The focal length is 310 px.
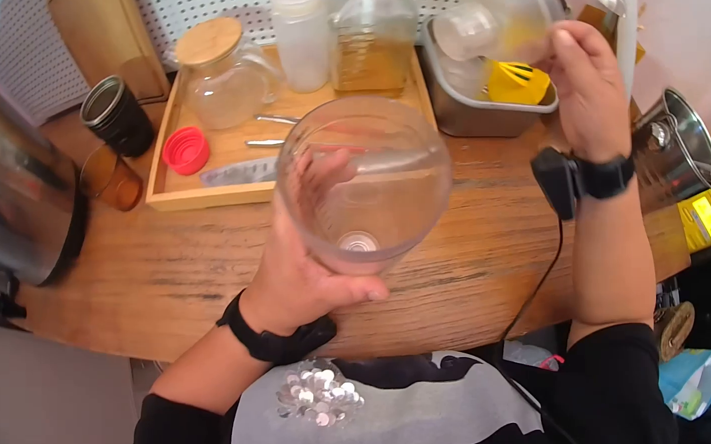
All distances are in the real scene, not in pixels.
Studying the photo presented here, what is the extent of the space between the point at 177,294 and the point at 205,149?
189mm

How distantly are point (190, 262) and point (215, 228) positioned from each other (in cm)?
5.4

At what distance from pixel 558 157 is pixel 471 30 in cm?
12.6

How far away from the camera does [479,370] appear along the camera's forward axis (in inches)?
9.07

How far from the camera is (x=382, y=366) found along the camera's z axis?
0.253 meters

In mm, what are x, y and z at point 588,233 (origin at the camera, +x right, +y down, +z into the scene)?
(217, 14, 227)

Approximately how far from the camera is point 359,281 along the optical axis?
0.668 feet

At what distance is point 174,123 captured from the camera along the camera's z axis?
38.2 cm

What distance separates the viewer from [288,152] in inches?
6.05

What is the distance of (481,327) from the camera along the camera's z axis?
330 mm

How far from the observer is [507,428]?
6.28 inches

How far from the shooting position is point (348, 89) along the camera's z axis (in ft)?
1.294

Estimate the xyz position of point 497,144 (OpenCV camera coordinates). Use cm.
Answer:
(20.4, -11.0, 40.0)

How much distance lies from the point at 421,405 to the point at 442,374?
3.8cm

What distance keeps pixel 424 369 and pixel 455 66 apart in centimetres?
41.4

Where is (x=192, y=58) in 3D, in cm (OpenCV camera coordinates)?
(-19.1, -18.2, 27.9)

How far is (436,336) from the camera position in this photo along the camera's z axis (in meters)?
0.326
